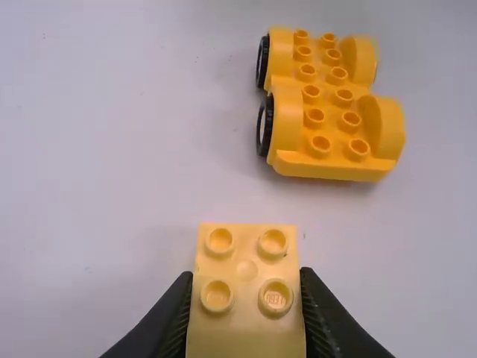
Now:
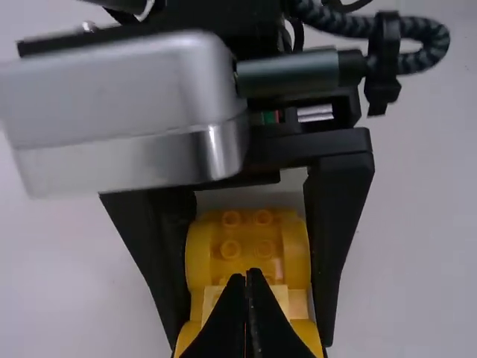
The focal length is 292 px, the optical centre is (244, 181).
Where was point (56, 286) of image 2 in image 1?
[107, 35]
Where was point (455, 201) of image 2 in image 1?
[456, 76]
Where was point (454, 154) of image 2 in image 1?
[464, 51]
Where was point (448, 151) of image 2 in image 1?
[460, 48]
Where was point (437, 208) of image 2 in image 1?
[440, 75]
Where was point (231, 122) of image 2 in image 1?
moved
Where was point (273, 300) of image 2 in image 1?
on the gripper
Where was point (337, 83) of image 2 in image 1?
moved
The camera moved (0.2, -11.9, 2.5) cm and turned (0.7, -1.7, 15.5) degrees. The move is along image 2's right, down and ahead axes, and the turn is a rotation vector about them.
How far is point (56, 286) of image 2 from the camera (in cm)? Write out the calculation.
In image 1: (107, 35)
Lens distortion: small
With the camera's turn undone = (107, 35) rotated by (-0.7, 1.7, -15.5) degrees = (85, 81)
Shift in y = 81 − 286 = -205 px
Pixels from centre = 81 − 181 = -100 px
Depth = (focal length × move down − pixels from centre × move ahead) ÷ shift = (292 × (-11.9) − (-100) × 2.5) ÷ (-205) = (-3474.8 − (-250)) ÷ (-205) = -3224.8 ÷ (-205) = 15.7 cm
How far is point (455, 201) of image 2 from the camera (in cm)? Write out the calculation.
In image 1: (456, 76)
Lens distortion: small
With the camera's turn undone = (456, 76) rotated by (-0.7, 1.7, -15.5) degrees = (432, 23)
Shift in y = 23 − 201 = -178 px
Pixels from centre = 23 − 181 = -158 px
Depth = (focal length × move down − pixels from centre × move ahead) ÷ shift = (292 × (-11.9) − (-158) × 2.5) ÷ (-178) = (-3474.8 − (-395)) ÷ (-178) = -3079.8 ÷ (-178) = 17.3 cm
